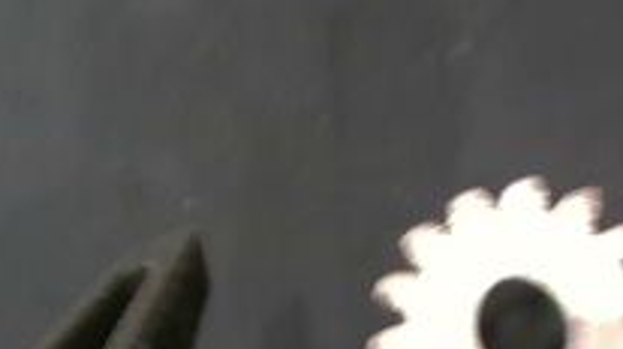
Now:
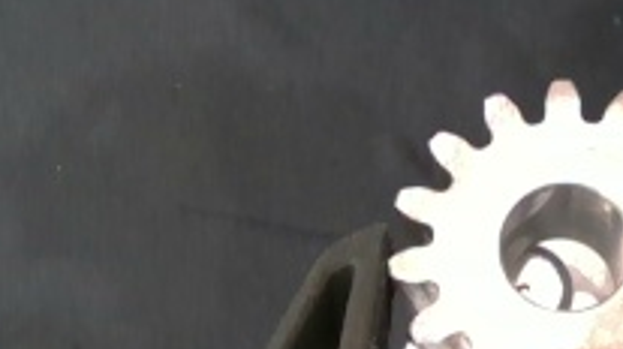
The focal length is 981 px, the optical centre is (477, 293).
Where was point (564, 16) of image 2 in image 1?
out of view
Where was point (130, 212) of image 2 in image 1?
out of view
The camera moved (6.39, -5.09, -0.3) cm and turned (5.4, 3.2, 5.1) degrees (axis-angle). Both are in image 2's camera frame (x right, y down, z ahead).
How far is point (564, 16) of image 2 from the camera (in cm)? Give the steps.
Match in image 1: out of view, so can't triangulate
Depth ≈ 18.6 cm
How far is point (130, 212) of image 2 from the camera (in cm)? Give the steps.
Match in image 1: out of view, so can't triangulate
Depth ≈ 18.1 cm
